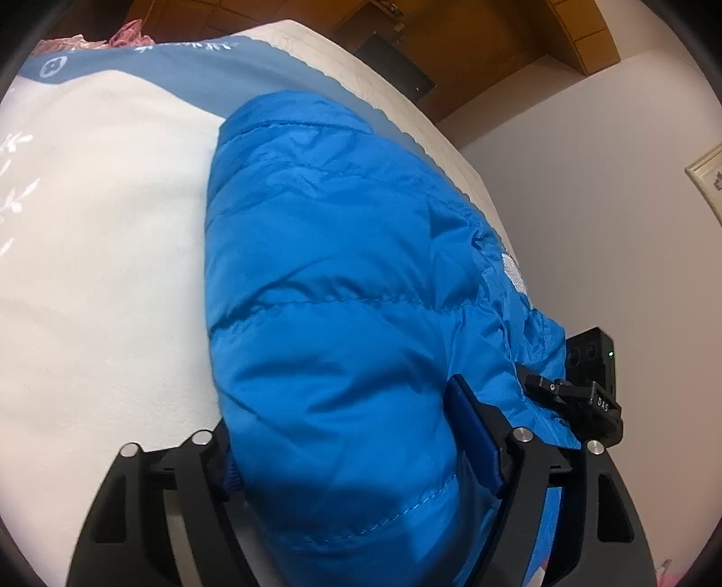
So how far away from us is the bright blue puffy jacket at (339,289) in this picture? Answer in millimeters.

83 mm

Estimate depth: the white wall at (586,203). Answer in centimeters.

97.8 cm

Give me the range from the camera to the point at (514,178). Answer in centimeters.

134.8 cm

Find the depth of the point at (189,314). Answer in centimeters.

9.4 cm

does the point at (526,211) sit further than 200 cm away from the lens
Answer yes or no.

no

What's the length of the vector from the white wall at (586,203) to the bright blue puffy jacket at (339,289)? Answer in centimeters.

153.8 cm

